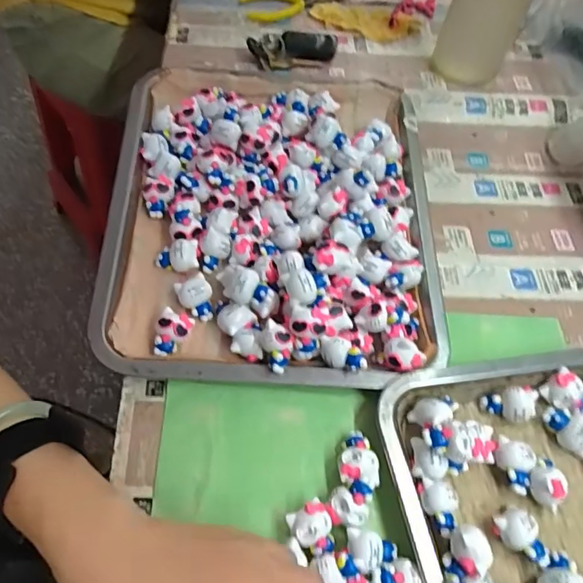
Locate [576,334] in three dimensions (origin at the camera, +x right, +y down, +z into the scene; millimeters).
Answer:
(222, 37, 431)

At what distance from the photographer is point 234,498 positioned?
0.322 m

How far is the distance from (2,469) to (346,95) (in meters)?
0.434

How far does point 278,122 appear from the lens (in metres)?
0.478

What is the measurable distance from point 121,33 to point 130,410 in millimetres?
705

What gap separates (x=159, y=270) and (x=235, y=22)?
0.334 meters

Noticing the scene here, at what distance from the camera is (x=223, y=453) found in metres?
0.339

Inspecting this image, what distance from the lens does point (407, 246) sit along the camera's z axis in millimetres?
426

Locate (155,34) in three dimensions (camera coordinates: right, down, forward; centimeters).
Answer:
(-23.7, -43.2, 87.7)

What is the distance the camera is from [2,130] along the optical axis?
1.604 metres

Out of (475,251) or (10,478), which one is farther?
(475,251)

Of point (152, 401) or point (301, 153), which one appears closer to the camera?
point (152, 401)

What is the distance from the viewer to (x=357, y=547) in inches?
11.63

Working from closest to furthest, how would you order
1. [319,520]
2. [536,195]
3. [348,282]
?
1. [319,520]
2. [348,282]
3. [536,195]

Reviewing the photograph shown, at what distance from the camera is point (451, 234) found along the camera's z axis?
1.546 feet

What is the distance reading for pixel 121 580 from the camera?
219mm

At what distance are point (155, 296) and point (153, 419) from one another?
9.8 cm

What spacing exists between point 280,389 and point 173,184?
0.640ft

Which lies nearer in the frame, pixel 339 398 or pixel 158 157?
pixel 339 398

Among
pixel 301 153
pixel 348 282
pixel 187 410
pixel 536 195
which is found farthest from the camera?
pixel 536 195

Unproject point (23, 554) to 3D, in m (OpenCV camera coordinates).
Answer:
(-0.148, 0.145, 0.261)

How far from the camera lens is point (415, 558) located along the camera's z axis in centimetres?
30.6

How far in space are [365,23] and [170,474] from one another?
0.521 m
